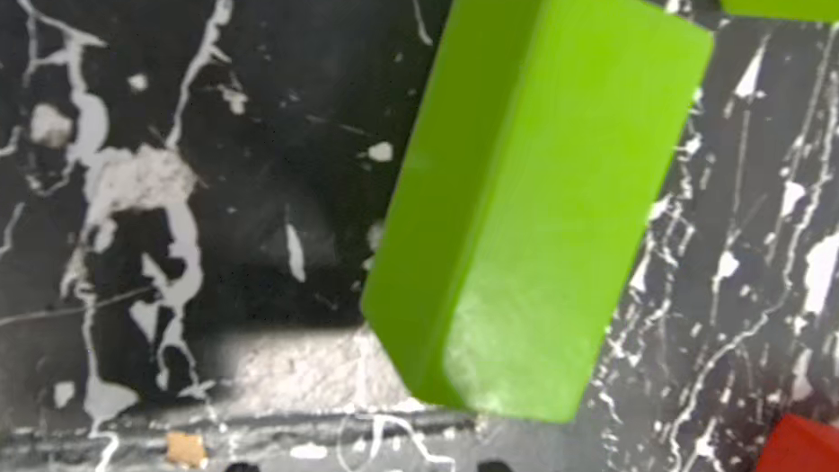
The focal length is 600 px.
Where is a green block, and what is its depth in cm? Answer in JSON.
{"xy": [566, 75], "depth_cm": 7.6}
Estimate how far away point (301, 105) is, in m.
0.098
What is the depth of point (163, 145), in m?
0.093
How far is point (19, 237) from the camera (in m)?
0.090
